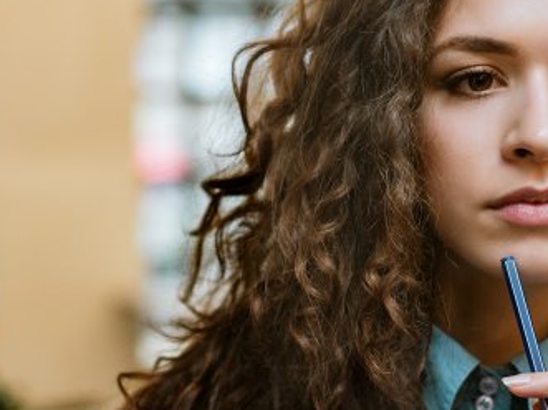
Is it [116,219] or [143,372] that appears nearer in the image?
[143,372]

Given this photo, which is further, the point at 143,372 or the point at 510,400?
the point at 143,372

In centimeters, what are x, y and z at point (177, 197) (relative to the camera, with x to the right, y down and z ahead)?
(-31, -2, 442)

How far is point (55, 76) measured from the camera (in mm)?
3870

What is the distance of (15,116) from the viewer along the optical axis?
12.6 feet

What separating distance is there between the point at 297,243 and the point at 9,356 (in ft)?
10.9

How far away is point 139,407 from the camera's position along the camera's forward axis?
0.79 metres

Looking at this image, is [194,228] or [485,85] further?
[194,228]

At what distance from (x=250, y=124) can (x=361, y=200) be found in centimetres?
11

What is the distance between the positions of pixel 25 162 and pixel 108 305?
0.48 meters

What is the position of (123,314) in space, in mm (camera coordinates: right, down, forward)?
(-436, 319, 3990)

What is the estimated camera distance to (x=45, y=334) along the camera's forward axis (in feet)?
12.9

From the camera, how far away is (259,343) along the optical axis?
0.72 m

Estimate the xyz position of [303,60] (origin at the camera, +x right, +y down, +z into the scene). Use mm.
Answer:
(15, -74, 700)

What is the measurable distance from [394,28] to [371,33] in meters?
0.02

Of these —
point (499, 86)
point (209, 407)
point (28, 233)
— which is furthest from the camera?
point (28, 233)

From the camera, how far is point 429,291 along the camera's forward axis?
0.65 m

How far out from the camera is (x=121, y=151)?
3.97 m

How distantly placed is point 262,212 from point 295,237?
5cm

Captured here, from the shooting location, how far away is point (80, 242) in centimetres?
394

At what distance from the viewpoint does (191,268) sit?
0.80 m

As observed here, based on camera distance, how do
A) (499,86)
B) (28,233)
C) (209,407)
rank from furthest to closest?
(28,233), (209,407), (499,86)

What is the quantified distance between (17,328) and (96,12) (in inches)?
36.3
